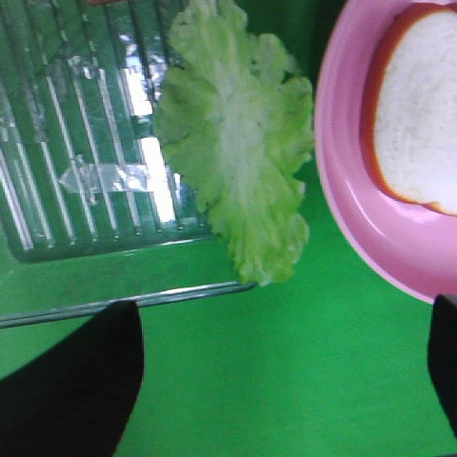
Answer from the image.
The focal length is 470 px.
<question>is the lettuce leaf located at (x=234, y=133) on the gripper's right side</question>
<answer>no</answer>
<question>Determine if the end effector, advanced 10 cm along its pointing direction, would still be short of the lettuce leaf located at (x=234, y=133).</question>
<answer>no</answer>
